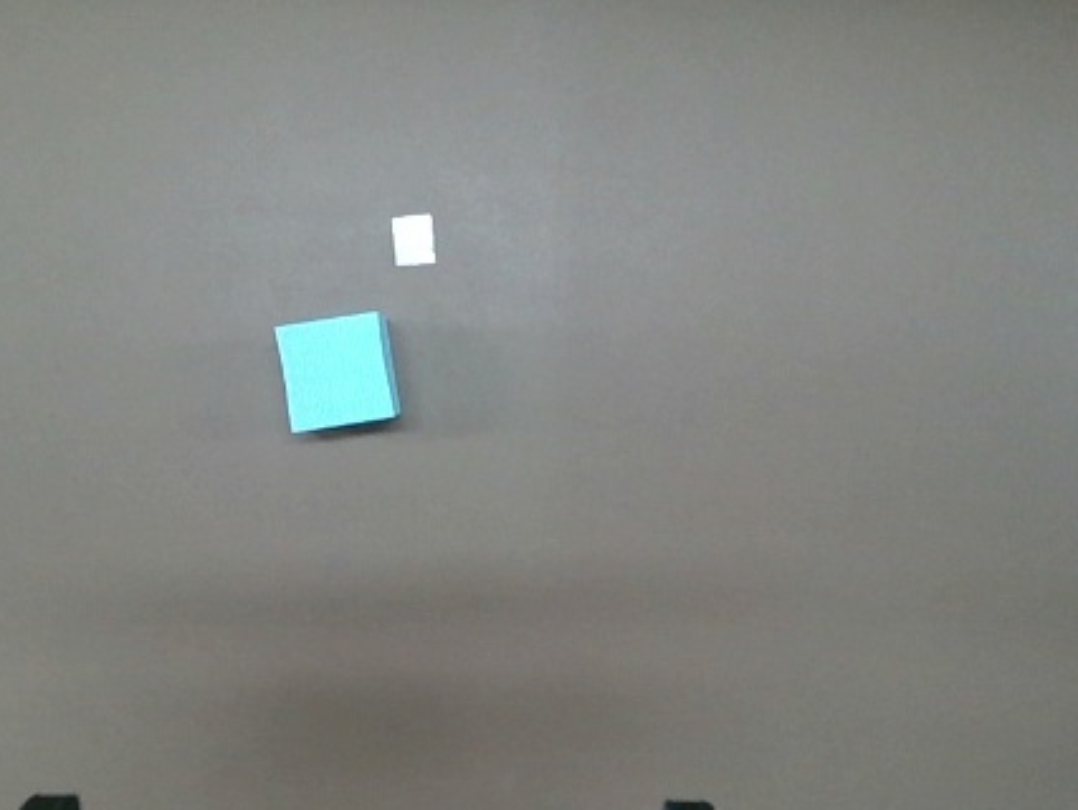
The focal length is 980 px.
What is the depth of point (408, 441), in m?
0.617
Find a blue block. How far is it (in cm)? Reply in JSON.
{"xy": [337, 360], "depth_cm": 55.5}
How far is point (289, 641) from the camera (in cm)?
62.7
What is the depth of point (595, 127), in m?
0.601
